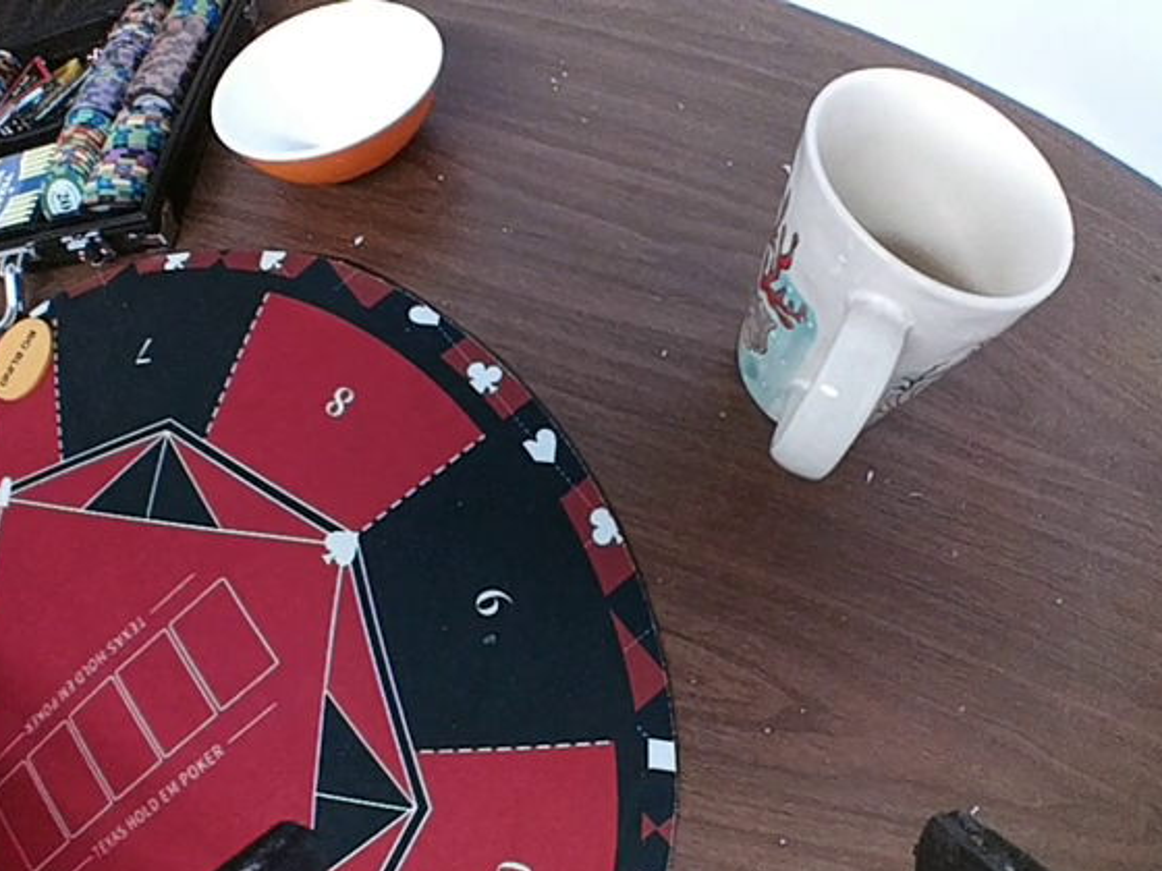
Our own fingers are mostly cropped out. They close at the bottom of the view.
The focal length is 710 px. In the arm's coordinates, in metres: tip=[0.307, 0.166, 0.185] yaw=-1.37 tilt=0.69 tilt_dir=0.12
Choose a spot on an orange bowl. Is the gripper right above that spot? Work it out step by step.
Orange bowl: pixel (333, 92)
Spot straight below the gripper: (591, 758)
Error right in the picture: about -0.139 m
Error up in the picture: about 0.321 m
Picture right, in the arm's axes = (cos(yaw), sin(yaw)) = (cos(-1.37), sin(-1.37)) = (0.199, -0.980)
Picture up, in the arm's axes = (-sin(yaw), cos(yaw)) = (0.980, 0.199)
Move = error right * picture right + error up * picture up = -0.139 * (0.199, -0.980) + 0.321 * (0.980, 0.199) = (0.287, 0.200) m
Target = tip + move = (0.307, 0.166) + (0.287, 0.200) = (0.594, 0.366) m
Length of the move = sqrt(0.287^2 + 0.200^2) = 0.350 m
Lined up (within 0.02 m)? 0.350 >= 0.02, so no
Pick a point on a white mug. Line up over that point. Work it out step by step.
White mug: pixel (922, 237)
Spot straight below the gripper: (591, 758)
Error right in the picture: about 0.131 m
Error up in the picture: about 0.192 m
Picture right, in the arm's axes = (cos(yaw), sin(yaw)) = (cos(-1.37), sin(-1.37)) = (0.199, -0.980)
Picture up, in the arm's axes = (-sin(yaw), cos(yaw)) = (0.980, 0.199)
Move = error right * picture right + error up * picture up = 0.131 * (0.199, -0.980) + 0.192 * (0.980, 0.199) = (0.214, -0.090) m
Target = tip + move = (0.307, 0.166) + (0.214, -0.090) = (0.521, 0.076) m
Length of the move = sqrt(0.214^2 + (-0.090)^2) = 0.232 m
Lined up before the move (within 0.02 m)? 0.232 >= 0.02, so no
